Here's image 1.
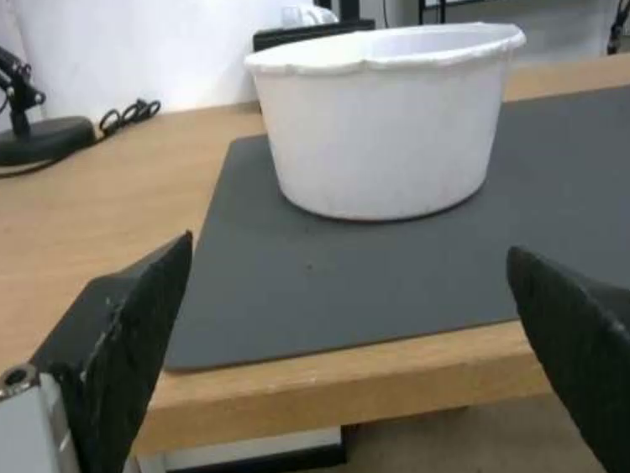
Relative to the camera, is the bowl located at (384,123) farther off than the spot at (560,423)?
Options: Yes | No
No
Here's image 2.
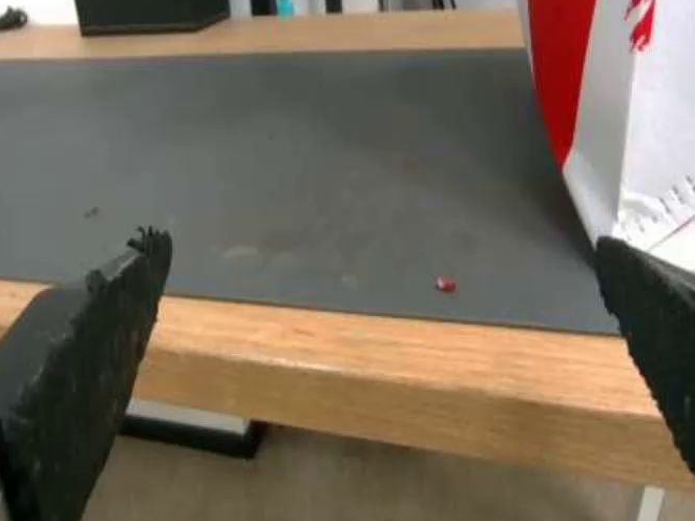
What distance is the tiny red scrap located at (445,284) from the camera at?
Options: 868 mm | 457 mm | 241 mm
241 mm
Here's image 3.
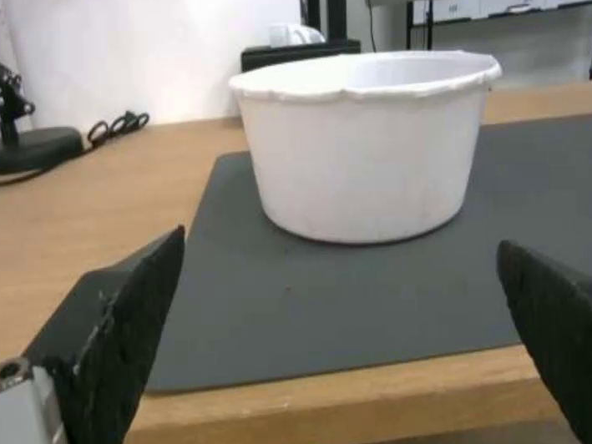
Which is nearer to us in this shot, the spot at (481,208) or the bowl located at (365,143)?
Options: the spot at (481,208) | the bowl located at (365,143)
the bowl located at (365,143)
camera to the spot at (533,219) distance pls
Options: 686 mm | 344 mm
344 mm
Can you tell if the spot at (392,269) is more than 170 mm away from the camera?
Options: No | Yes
Yes
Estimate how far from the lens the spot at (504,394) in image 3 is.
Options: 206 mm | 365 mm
206 mm
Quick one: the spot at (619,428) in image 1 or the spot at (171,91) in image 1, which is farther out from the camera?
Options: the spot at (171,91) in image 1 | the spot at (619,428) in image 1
the spot at (171,91) in image 1
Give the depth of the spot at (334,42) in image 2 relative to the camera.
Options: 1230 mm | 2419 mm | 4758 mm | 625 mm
625 mm
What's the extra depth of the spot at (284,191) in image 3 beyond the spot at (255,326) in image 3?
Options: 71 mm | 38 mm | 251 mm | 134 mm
71 mm
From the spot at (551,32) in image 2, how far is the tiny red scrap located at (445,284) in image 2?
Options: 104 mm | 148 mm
104 mm
